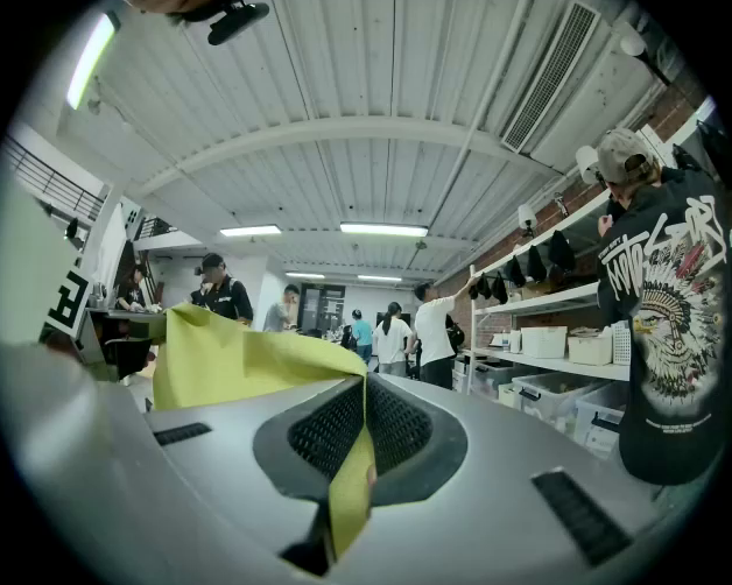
how far away is the surface at (x=318, y=298) from the surface at (x=508, y=174)
Answer in m. Answer in JSON.
Answer: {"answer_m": 5.0}
distance from camera to the surface at (x=508, y=174)? Answer in m. Answer in JSON.
Answer: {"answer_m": 1.4}
Could you estimate how much farther the surface at (x=318, y=298) is from the camera than the surface at (x=209, y=305)? Answer in m. Answer in JSON.
Answer: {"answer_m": 3.9}
What's the camera depth reading for the surface at (x=392, y=156)? Answer in m. Answer in JSON.
Answer: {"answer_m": 1.5}
What's the additional depth of the surface at (x=295, y=256) compared with the surface at (x=504, y=189)? Answer in m. Answer in JSON.
Answer: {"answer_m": 3.0}
Say how far the surface at (x=349, y=286) is from the surface at (x=392, y=156). Answer in m. Answer in JSON.
Answer: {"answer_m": 4.0}
